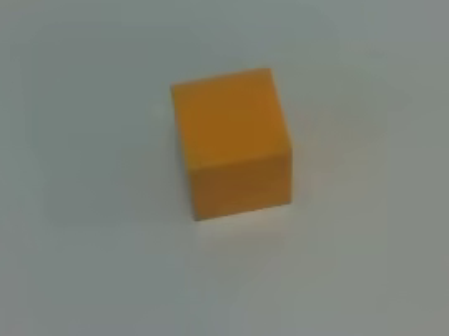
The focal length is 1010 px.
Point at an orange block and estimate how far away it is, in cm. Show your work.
Location: (231, 122)
Edge pixels: (222, 75), (248, 211)
Size in the image = sqrt((248 - 222)^2 + (211 - 75)^2) = 138 px
Actual size ≈ 5.3 cm
Distance from the camera = focal length * actual size / size in the image = 1010 * 5.3 / 138 = 38.8 cm
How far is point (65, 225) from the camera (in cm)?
39.0
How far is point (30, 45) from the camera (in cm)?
43.9
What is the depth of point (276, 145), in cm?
35.3
